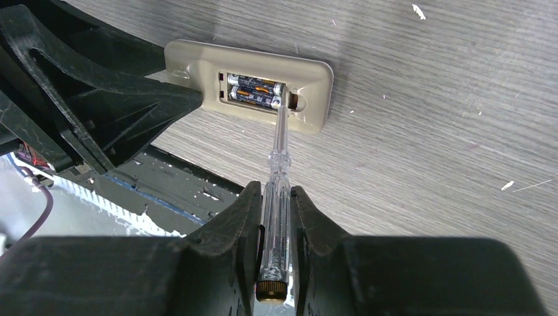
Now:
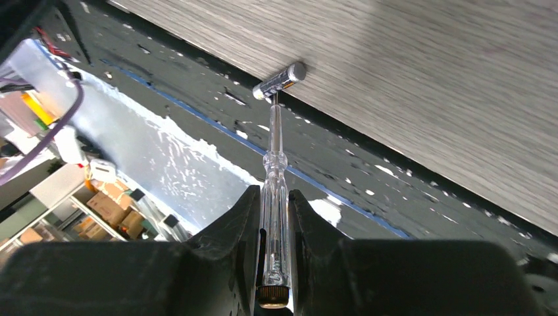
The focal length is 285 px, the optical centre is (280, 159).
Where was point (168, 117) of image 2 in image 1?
[144, 213]
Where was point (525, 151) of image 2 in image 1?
[388, 215]
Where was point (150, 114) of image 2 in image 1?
[124, 213]
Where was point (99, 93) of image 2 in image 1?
[67, 196]
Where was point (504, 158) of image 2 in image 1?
[381, 220]
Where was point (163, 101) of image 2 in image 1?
[143, 200]
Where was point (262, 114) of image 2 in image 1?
hidden
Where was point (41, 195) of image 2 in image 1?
out of view
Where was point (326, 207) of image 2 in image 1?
hidden
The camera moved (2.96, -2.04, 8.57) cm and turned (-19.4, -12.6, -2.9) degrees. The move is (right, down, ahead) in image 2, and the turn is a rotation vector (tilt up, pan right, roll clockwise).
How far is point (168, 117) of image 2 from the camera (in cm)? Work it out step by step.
Same point in image 1: (144, 213)
Lens distortion: small
With the camera's turn undone = (144, 213) rotated by (19.4, 12.6, 2.9) degrees = (215, 110)
Disparity in x = 215 − 168 = 47 px
Pixels from centre = 215 − 280 = -65 px
Depth = (focal length × move right − pixels from centre × move ahead) ÷ disparity = (285 × 2.96 − (-65) × 8.57) ÷ 47 = (843.6 − (-557.05)) ÷ 47 = 1400.65 ÷ 47 = 29.8 cm
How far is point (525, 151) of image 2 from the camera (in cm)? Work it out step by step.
Same point in image 1: (388, 215)
Lens distortion: small
With the camera's turn undone = (388, 215) rotated by (19.4, 12.6, 2.9) degrees = (465, 126)
Disparity in x = 465 − 525 = -60 px
Pixels from centre = 465 − 280 = 185 px
Depth = (focal length × move right − pixels from centre × move ahead) ÷ disparity = (285 × 2.96 − 185 × 8.57) ÷ (-60) = (843.6 − 1585.45) ÷ (-60) = -741.85 ÷ (-60) = 12.4 cm
